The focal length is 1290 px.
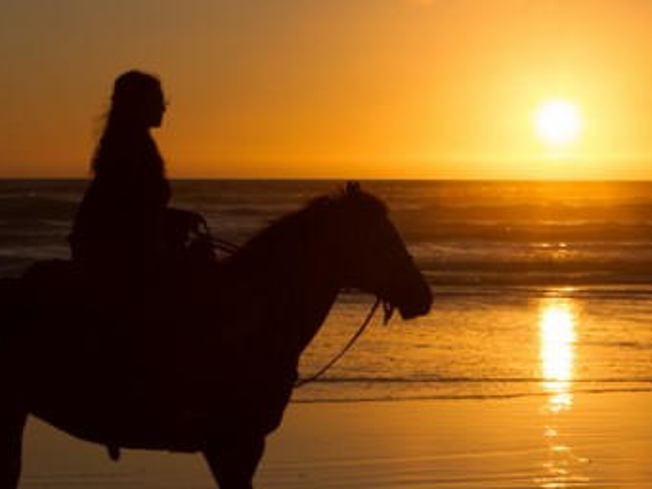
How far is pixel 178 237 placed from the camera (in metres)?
5.52

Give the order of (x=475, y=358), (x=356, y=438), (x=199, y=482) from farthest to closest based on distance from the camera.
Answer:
(x=475, y=358) > (x=356, y=438) > (x=199, y=482)

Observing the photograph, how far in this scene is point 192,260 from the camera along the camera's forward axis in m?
5.57

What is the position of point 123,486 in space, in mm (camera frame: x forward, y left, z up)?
(8134, 1285, -1534)

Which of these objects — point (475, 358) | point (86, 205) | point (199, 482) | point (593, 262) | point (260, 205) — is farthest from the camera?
point (260, 205)

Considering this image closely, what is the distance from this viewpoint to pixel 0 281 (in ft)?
18.7

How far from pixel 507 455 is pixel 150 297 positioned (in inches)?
179

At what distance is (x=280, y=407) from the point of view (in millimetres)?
5685

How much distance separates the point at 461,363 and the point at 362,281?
843 centimetres

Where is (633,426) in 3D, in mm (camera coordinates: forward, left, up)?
(10484, -2505, -1487)

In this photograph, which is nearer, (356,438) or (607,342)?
(356,438)

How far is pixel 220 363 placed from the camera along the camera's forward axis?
559cm

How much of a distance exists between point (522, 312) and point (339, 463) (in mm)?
11393

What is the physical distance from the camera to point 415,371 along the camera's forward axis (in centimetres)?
1338

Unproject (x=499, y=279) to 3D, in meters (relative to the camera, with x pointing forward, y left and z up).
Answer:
(26.56, -3.59, -0.73)

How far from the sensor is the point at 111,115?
17.7 ft

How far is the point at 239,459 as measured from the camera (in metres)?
5.61

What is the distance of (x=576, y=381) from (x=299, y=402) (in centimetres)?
311

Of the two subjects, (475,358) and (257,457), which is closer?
(257,457)

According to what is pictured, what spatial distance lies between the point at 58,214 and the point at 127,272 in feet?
140

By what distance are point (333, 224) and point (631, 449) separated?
4637 mm

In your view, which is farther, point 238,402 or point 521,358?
point 521,358

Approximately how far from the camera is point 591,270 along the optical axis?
29213 millimetres
